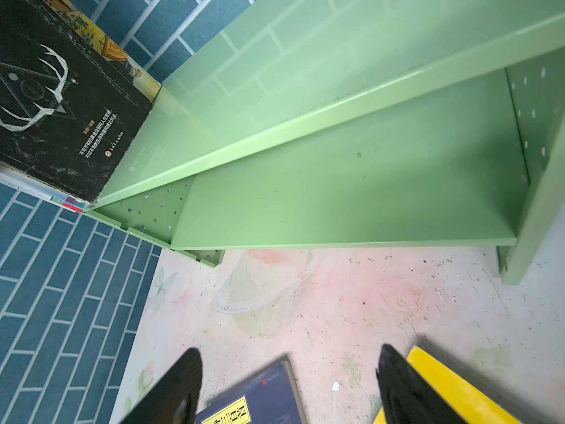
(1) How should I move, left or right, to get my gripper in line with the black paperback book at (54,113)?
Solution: left
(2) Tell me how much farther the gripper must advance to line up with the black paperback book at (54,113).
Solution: 23.4cm
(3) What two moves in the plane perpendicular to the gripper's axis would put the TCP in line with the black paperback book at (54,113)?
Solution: left: 25.8cm, then up: 6.7cm
